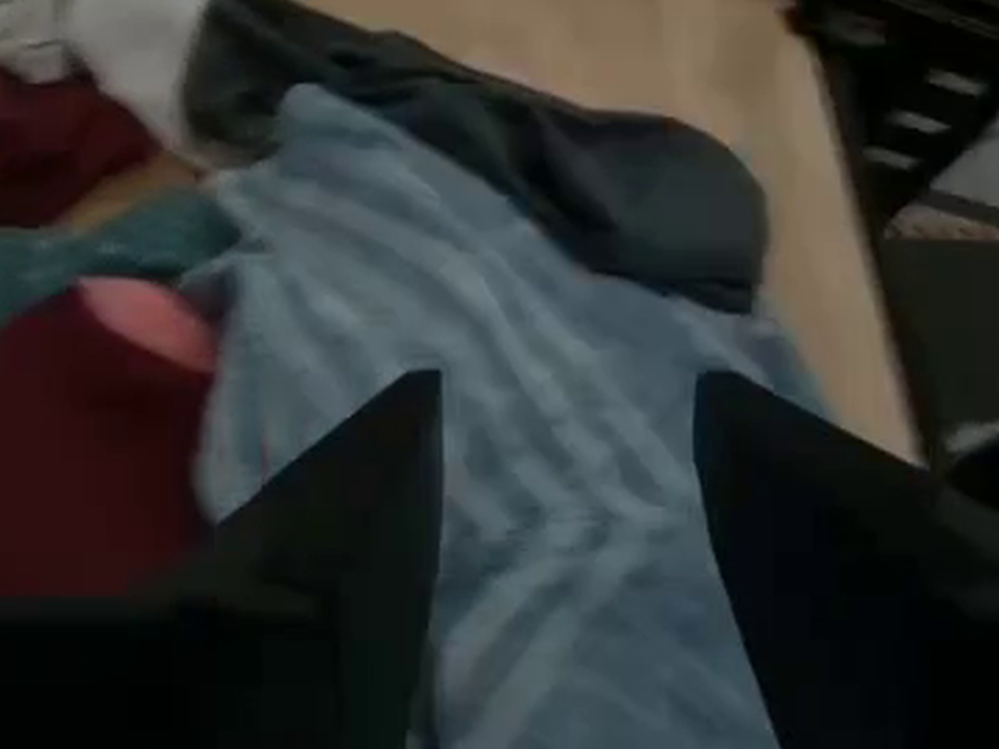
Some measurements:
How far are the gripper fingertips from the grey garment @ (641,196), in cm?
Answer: The gap is 29.6 centimetres.
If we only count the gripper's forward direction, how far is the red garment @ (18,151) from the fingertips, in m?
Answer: Estimated 0.234 metres.
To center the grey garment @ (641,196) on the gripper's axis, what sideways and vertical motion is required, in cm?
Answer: You'd move 5.5 centimetres to the right and 5.5 centimetres down.
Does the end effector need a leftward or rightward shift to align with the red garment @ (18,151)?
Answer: The red garment @ (18,151)? left.
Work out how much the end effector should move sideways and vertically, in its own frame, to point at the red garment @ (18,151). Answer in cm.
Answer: To center the red garment @ (18,151) on the tool axis, the gripper moves 19.0 centimetres to the left and 2.2 centimetres down.
